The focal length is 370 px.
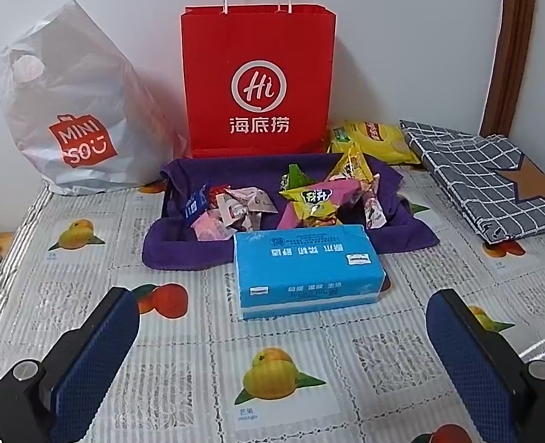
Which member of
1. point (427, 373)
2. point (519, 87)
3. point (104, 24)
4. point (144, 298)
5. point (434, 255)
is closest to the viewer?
point (427, 373)

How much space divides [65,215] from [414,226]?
20.49 inches

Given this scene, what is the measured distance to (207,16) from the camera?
1.509 ft

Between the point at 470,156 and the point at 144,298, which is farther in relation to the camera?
the point at 470,156

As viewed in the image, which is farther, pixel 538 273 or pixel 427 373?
pixel 538 273

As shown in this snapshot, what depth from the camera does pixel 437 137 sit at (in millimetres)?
711

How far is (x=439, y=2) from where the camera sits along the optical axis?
59.7 centimetres

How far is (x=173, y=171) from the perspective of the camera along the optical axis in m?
0.569

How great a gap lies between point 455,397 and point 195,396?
0.253 m

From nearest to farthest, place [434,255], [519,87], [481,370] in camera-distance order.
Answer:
1. [481,370]
2. [434,255]
3. [519,87]

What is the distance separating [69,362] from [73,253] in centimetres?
45.0

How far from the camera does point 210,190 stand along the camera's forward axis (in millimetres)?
542

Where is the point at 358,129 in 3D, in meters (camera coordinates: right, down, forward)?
(0.161, -0.170, 0.669)

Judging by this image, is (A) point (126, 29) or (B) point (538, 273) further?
(A) point (126, 29)

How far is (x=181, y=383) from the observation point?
331 mm

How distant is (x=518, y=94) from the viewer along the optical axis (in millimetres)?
678

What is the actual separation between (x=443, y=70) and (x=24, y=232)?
85.6 cm

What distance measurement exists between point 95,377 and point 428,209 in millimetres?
561

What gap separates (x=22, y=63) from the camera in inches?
14.70

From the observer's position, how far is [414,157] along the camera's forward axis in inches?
25.81

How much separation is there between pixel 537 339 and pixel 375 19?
0.604 m

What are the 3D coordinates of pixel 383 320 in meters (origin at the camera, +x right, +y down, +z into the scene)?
(0.124, 0.113, 0.397)

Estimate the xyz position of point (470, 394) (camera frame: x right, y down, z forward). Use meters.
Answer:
(0.051, 0.046, 0.079)
